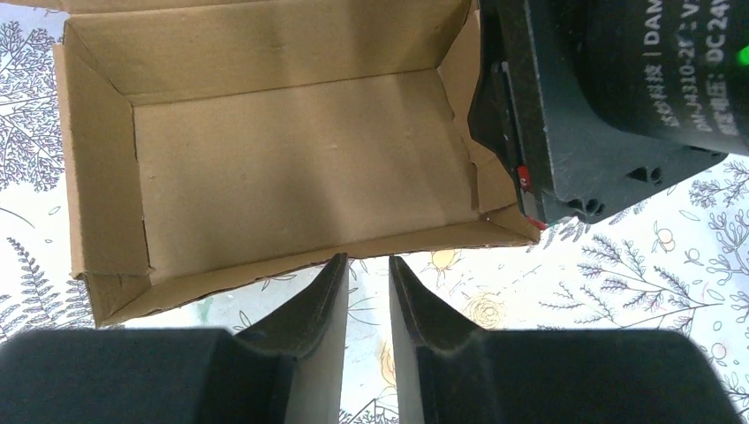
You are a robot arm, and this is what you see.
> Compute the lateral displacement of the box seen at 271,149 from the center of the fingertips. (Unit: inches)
2.1 in left
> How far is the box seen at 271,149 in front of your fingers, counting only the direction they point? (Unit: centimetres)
7.2 cm
